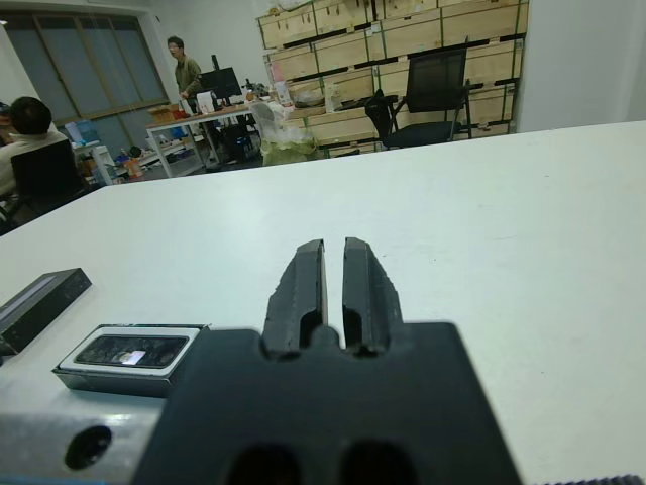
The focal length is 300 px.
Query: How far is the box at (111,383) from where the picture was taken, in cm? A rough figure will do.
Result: 21
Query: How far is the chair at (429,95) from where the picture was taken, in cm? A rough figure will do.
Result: 218
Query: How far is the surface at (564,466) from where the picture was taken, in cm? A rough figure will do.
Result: 13
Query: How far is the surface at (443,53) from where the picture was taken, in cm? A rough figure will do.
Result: 209
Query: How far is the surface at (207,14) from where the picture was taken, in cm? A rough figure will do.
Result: 399
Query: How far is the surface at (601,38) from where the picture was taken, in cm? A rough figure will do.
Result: 187
